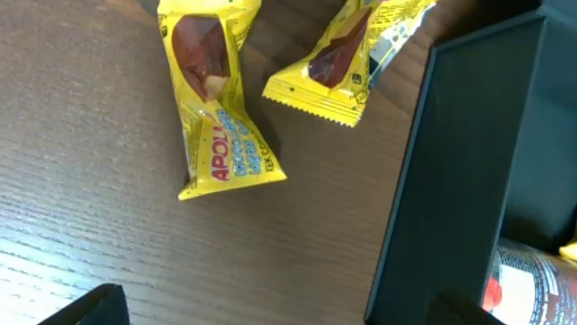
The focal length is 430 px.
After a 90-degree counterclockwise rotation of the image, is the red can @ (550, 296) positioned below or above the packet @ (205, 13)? above
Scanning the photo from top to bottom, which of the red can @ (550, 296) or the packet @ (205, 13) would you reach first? the packet
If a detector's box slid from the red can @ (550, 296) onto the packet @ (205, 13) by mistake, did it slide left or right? left
